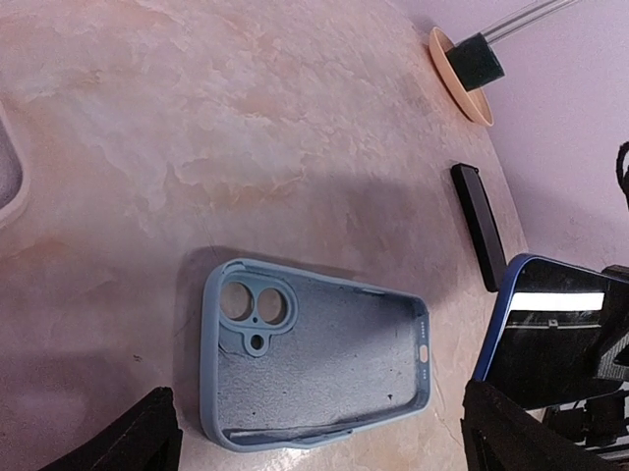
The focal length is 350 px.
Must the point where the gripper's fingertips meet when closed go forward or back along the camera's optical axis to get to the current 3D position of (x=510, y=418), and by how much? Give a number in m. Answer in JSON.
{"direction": "back", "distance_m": 0.027}

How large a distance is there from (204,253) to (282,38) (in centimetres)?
17.1

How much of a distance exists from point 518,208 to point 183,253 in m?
0.721

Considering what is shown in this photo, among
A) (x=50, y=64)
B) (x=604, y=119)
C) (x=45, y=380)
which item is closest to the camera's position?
(x=45, y=380)

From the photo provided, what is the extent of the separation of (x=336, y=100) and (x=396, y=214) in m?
0.095

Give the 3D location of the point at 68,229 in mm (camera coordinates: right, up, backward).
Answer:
(-86, 2, -99)

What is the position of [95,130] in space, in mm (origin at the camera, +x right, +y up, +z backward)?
(-87, 42, -114)

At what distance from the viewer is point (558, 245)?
0.601m

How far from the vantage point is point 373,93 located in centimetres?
29.1

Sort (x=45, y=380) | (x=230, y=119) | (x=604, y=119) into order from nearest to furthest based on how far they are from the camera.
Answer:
(x=45, y=380) → (x=230, y=119) → (x=604, y=119)

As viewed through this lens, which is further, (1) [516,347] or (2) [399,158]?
(2) [399,158]

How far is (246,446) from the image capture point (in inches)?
4.38

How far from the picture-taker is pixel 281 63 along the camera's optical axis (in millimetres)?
210

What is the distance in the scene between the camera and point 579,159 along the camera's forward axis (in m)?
0.552

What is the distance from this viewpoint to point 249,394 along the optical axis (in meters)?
0.130

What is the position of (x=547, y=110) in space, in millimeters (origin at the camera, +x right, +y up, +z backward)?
(489, 265, -585)

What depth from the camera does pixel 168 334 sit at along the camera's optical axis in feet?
0.379

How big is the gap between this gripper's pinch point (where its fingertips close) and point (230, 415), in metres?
0.048

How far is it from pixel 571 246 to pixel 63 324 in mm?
782

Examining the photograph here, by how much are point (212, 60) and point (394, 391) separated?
21.8 cm

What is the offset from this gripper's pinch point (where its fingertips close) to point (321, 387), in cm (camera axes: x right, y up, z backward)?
(0.2, -2.2, -6.2)

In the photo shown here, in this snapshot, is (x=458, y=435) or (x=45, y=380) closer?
(x=45, y=380)

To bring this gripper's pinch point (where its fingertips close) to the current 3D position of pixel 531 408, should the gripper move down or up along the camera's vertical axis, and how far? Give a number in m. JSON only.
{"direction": "down", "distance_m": 0.028}

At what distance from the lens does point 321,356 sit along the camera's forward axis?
0.532ft

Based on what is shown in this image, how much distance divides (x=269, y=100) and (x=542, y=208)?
66.0 centimetres

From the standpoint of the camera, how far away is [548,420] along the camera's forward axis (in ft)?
1.411

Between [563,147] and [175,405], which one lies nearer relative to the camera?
[175,405]
